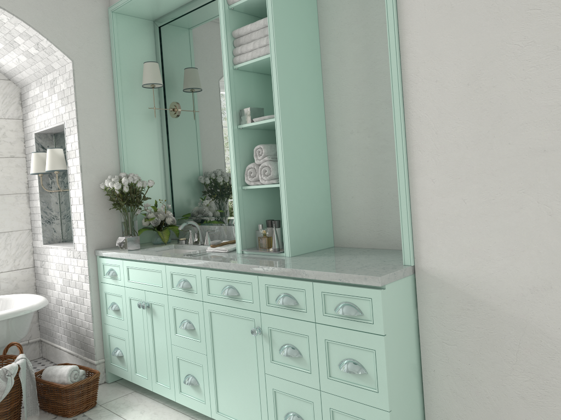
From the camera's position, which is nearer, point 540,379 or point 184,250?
point 540,379

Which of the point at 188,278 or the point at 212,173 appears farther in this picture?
the point at 212,173

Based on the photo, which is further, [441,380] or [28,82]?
[28,82]

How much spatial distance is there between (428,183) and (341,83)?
3.63 ft

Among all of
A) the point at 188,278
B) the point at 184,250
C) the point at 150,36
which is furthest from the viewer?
the point at 150,36

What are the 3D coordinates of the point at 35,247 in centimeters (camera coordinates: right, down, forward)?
(-245, 58, 487)

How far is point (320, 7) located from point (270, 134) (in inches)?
36.6

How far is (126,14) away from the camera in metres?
4.37

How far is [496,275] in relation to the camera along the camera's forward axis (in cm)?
215

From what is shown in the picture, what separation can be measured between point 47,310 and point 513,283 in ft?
14.1

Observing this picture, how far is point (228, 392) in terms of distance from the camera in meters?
3.02

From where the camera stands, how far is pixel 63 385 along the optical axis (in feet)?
11.4

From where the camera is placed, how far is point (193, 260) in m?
3.17

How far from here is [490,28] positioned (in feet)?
6.90

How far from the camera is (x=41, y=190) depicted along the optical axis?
4.73 meters

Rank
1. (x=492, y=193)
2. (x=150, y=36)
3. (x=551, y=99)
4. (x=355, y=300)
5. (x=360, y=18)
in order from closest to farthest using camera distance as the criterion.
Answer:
(x=551, y=99) < (x=492, y=193) < (x=355, y=300) < (x=360, y=18) < (x=150, y=36)

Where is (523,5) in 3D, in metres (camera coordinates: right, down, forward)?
(1.00, -0.76, 2.01)

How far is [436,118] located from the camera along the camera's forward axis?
2.30 meters

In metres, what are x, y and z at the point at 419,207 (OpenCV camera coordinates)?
(0.68, 0.09, 2.38)

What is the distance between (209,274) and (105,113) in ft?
6.60

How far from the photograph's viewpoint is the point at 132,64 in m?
4.40

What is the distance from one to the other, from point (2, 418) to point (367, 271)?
8.89ft

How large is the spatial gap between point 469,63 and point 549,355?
1.29 m
